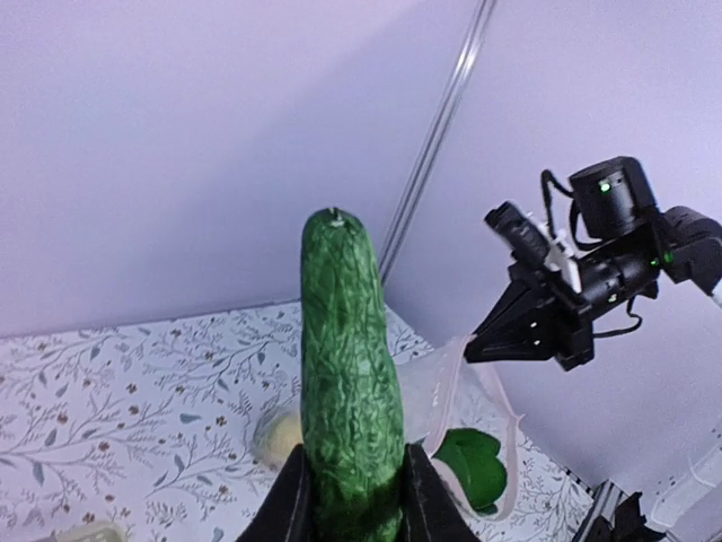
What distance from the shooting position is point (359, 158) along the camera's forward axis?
73.9 cm

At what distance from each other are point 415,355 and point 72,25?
0.819 m

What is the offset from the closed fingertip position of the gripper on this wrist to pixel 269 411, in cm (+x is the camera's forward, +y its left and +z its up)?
(44.7, 13.3, -16.7)

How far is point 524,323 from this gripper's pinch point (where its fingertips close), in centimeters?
24.0

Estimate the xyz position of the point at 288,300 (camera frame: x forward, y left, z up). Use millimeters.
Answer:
(821, 150, -75)

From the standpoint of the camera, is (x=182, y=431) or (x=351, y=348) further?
(x=182, y=431)

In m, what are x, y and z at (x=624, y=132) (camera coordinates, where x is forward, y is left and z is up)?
(0.546, -0.477, 0.238)

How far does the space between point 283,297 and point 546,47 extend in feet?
2.505

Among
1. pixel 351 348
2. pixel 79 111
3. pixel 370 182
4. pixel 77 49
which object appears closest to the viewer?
pixel 351 348

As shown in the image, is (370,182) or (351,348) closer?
(351,348)

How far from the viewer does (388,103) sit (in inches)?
27.76

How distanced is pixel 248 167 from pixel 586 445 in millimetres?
828

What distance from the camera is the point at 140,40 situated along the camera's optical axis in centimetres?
37.7

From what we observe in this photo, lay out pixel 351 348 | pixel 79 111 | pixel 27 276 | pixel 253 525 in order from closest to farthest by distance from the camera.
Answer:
pixel 253 525, pixel 351 348, pixel 79 111, pixel 27 276

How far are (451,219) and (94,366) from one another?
2.470ft

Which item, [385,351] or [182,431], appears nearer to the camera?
[385,351]

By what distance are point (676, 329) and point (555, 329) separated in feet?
1.481

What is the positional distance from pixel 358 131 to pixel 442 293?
40.9 cm

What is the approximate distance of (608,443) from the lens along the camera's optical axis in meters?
0.593

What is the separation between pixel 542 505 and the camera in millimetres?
512

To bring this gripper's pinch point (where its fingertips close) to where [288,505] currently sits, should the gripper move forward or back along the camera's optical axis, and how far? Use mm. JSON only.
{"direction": "back", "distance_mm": 33}

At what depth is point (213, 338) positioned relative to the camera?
0.632 meters

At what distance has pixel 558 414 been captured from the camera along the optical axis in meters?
0.673

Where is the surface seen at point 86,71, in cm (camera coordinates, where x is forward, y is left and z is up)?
(35.4, 33.7, 24.1)

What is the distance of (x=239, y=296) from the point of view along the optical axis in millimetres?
734

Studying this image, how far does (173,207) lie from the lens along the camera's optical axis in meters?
0.543

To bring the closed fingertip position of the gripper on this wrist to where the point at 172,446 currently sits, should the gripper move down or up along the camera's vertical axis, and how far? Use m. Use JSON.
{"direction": "down", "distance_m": 0.185}
